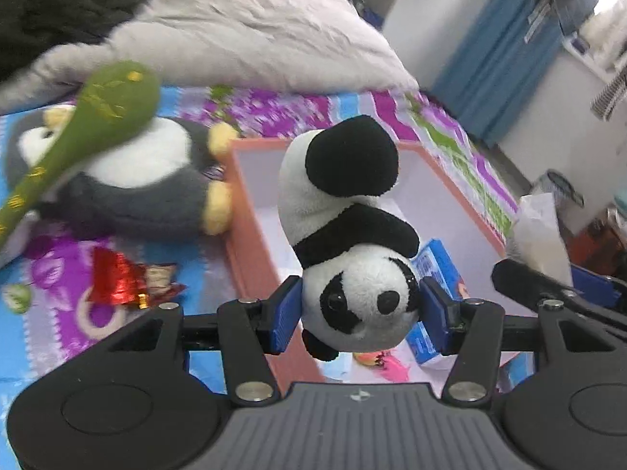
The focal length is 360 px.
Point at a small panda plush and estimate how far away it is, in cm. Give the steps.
Location: (353, 248)
Edges: (329, 128), (373, 351)
Span in the image = sqrt((373 - 329)**2 + (351 - 128)**2) = 227 px
Actual span ~ 8.5 cm
Depth = focal length * actual span / span in the image = 360 * 8.5 / 227 = 13.5 cm
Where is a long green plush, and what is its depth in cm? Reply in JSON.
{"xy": [117, 101], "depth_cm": 31.1}
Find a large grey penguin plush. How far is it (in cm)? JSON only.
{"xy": [146, 188], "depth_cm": 32.4}
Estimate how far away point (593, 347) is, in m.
0.071
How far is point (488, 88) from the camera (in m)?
2.159
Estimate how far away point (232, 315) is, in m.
0.090
